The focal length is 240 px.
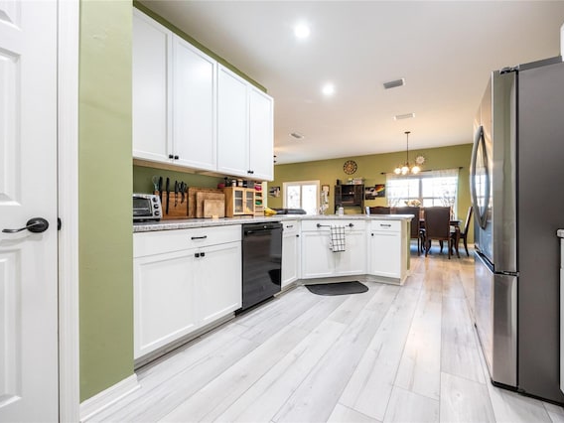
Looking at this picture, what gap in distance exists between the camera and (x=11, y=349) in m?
1.02

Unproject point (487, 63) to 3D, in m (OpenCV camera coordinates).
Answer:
(2.29, -1.65, 2.59)

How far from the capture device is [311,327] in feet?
6.63

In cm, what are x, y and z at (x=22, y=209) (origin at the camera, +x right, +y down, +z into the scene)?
(-102, -1, 103)

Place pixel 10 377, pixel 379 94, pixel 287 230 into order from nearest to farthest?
pixel 10 377 < pixel 287 230 < pixel 379 94

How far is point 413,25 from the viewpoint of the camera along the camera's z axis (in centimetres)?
209

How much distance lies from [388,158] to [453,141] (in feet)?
5.55

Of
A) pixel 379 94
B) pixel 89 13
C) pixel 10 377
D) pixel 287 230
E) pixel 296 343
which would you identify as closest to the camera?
pixel 10 377

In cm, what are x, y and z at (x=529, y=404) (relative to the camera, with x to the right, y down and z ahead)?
(124, 97, 115)

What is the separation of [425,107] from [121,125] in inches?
167

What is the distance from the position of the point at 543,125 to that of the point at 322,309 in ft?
6.78

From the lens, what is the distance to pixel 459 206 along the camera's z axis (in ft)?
20.4

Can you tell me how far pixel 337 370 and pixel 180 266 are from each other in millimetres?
1191

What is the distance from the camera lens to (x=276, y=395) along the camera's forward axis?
4.18 ft

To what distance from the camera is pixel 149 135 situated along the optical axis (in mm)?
1898

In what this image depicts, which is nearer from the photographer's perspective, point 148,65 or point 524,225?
point 524,225

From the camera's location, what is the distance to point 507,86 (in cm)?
124

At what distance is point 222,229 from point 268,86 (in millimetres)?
2311

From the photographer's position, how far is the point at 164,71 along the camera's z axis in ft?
6.51

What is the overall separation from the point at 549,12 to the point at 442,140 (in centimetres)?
429

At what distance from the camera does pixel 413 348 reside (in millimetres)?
1672

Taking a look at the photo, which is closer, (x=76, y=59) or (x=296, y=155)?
(x=76, y=59)

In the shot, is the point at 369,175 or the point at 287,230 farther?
the point at 369,175
